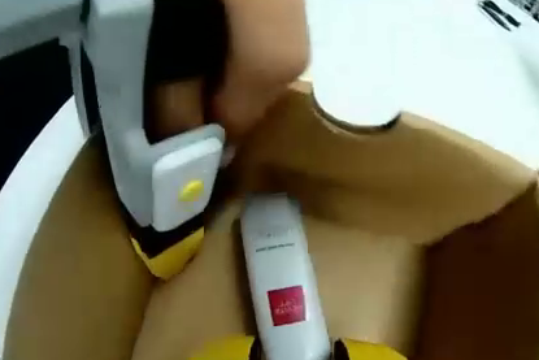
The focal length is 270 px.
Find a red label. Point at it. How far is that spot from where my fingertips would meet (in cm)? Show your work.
Where the fingertips would meet: pixel (308, 328), depth: about 12.8 cm
Red label: pixel (286, 304), depth: about 10.7 cm
Forward = object depth - fingertip depth = 10.7 - 12.8 = -2.1 cm
Right of the fingertips: about -1.1 cm
Down from the fingertips: about -2.0 cm
Distance = sqrt(forward^2 + right^2 + down^2) = sqrt((-2.1)^2 + (-1.1)^2 + (-2.0)^2) = 3.1 cm
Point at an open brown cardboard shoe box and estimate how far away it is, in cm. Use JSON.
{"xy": [461, 277], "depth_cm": 11.4}
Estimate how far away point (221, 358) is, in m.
0.088
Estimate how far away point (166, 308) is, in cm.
13.1
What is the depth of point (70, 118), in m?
0.189
